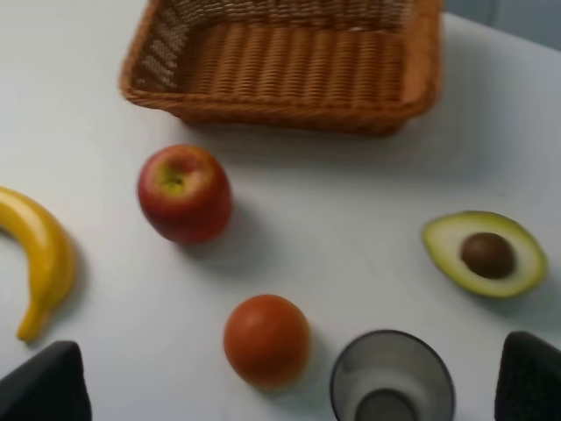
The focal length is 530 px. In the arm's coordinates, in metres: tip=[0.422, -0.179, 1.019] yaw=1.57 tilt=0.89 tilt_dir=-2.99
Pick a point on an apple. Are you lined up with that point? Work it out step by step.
Apple: at (185, 194)
Spot straight below the gripper: below the picture
Gap right in the picture ≈ -0.108 m
Gap up in the picture ≈ 0.170 m
Picture right, in the arm's axes = (cos(yaw), sin(yaw)) = (cos(1.57), sin(1.57)) = (0.001, 1.000)
Picture up, in the arm's axes = (-sin(yaw), cos(yaw)) = (-1.000, 0.001)
Move = gap right · picture right + gap up · picture up = -0.108 · (0.001, 1.000) + 0.170 · (-1.000, 0.001) = (-0.170, -0.108) m
Target = tip + move = (0.422, -0.179) + (-0.170, -0.108) = (0.252, -0.287) m
Length of the move = √((-0.170)² + (-0.108)²) = 0.201 m
Lined up (within 0.02 m)? 0.201 ≥ 0.02, so no
